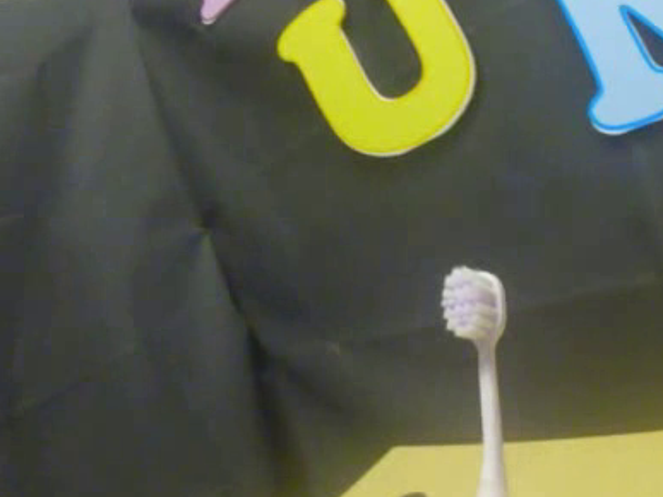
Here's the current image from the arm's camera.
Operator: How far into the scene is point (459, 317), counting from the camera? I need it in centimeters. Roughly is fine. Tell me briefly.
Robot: The camera is separated from point (459, 317) by 16 centimeters.
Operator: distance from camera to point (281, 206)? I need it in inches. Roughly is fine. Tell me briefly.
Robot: Seen from the camera, point (281, 206) lies at a depth of 37 inches.
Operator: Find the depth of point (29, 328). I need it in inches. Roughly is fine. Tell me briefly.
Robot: Point (29, 328) lies at roughly 36 inches from the camera.
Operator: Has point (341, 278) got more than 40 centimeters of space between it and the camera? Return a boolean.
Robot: True
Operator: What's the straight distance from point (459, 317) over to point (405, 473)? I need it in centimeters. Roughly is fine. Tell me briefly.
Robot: The segment joining point (459, 317) and point (405, 473) has a length of 64 centimeters.
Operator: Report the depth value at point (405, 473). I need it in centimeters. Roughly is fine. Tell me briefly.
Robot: From the lens, point (405, 473) is about 71 centimeters away.
